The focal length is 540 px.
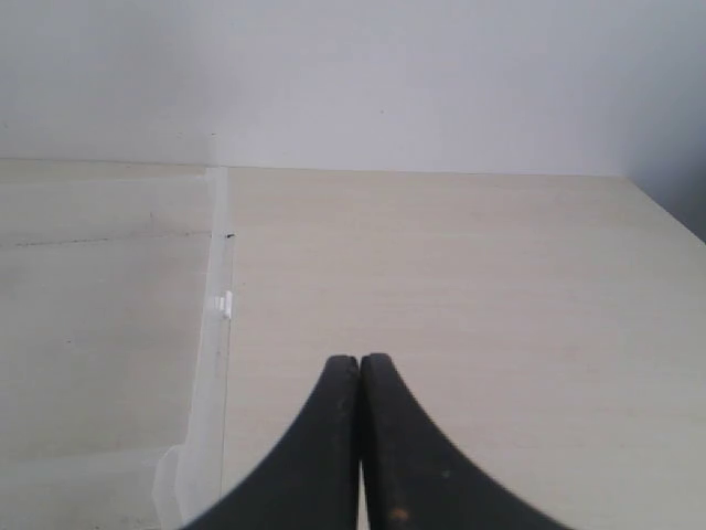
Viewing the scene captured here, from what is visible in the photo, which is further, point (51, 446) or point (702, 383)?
point (702, 383)

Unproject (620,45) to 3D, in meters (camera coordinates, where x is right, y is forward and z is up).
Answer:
(0.303, 0.617, 0.223)

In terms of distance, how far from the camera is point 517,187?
2.255ft

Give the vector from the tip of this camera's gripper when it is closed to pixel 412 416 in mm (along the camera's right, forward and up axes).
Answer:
(8, -31, 6)

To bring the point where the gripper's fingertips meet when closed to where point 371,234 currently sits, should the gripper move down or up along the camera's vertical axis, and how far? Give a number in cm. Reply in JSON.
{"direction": "up", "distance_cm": 4.4}

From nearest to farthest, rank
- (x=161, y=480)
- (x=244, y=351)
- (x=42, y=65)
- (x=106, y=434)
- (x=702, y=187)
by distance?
(x=161, y=480)
(x=106, y=434)
(x=244, y=351)
(x=42, y=65)
(x=702, y=187)

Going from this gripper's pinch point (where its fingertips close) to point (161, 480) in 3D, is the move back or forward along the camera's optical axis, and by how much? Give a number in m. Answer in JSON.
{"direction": "forward", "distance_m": 0.172}

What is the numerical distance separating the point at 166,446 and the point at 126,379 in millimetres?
68

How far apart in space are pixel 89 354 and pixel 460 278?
31.2cm

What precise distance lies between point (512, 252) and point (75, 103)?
1.711ft

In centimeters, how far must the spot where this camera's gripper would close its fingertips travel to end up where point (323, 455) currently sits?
4.2

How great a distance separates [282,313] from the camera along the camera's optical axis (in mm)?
445

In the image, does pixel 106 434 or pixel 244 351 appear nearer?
pixel 106 434

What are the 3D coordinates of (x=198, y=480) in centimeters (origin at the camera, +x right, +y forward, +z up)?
(-8.4, 30.2, -13.0)

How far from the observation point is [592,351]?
1.402ft

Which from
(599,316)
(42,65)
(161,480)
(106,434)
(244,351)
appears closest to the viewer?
(161,480)

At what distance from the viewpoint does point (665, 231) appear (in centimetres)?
61.0

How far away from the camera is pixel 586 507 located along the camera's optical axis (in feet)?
1.025

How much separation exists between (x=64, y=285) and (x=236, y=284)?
14.0cm

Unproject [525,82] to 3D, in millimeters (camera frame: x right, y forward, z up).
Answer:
(204, 639, 189)

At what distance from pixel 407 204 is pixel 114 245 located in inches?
12.30

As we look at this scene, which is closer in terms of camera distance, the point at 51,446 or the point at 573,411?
the point at 51,446

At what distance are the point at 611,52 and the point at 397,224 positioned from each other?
1.036ft

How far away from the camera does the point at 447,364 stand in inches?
15.90

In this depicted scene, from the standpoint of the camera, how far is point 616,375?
40.6 centimetres

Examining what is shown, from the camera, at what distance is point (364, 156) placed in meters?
0.691

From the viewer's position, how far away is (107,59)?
0.611 meters
